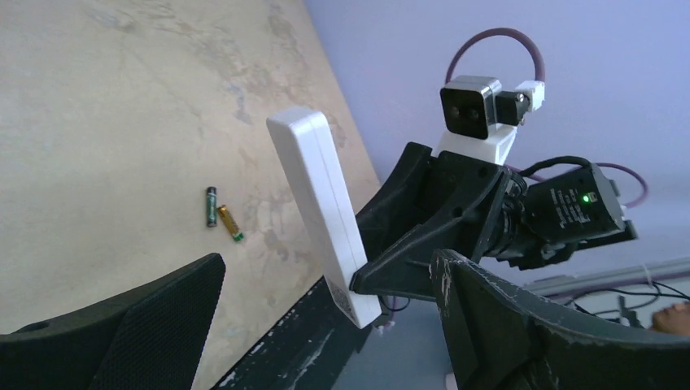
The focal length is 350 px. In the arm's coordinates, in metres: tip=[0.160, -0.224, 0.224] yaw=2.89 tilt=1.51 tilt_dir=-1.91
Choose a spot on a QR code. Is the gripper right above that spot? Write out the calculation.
QR code: at (338, 294)
Going straight down, the gripper lands at: (90, 331)
Error right in the image ≈ 0.072 m
Error up in the image ≈ 0.014 m
Image right, in the arm's axes = (cos(yaw), sin(yaw)) = (cos(2.89), sin(2.89)) = (-0.969, 0.249)
Image up, in the arm's axes = (-sin(yaw), cos(yaw)) = (-0.249, -0.969)
Move = error right × image right + error up × image up = 0.072 × (-0.969, 0.249) + 0.014 × (-0.249, -0.969) = (-0.073, 0.004) m
New position = tip + move = (0.160, -0.224) + (-0.073, 0.004) = (0.087, -0.220) m
Distance to move = √((-0.073)² + 0.004²) = 0.073 m
Lined up (within 0.02 m)? 0.073 ≥ 0.02, so no
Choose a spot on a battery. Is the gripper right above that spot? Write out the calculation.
Battery: at (226, 217)
Going straight down, the gripper lands at: (90, 331)
Error right in the image ≈ 0.082 m
Error up in the image ≈ 0.137 m
Image right, in the arm's axes = (cos(yaw), sin(yaw)) = (cos(2.89), sin(2.89)) = (-0.969, 0.249)
Image up, in the arm's axes = (-sin(yaw), cos(yaw)) = (-0.249, -0.969)
Move = error right × image right + error up × image up = 0.082 × (-0.969, 0.249) + 0.137 × (-0.249, -0.969) = (-0.114, -0.112) m
New position = tip + move = (0.160, -0.224) + (-0.114, -0.112) = (0.046, -0.336) m
Distance to move = √((-0.114)² + (-0.112)²) = 0.160 m
Lined up (within 0.02 m)? 0.160 ≥ 0.02, so no
